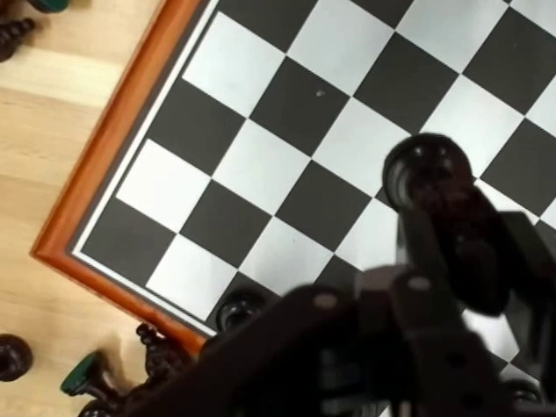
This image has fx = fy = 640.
From the lens, the bishop @ (478, 262) is about 14.7 cm away.
Seen from the camera, the surface at (40, 17) lies at a depth of 36.6 cm.
From the viewpoint of this photo, the surface at (351, 266) is 35.8 cm away.
The camera is separated from the surface at (429, 274) by 12.9 cm.
The surface at (298, 212) is at a depth of 35.4 cm.
When the surface at (206, 344) and the surface at (427, 287) are compared by camera distance, the farther is the surface at (206, 344).
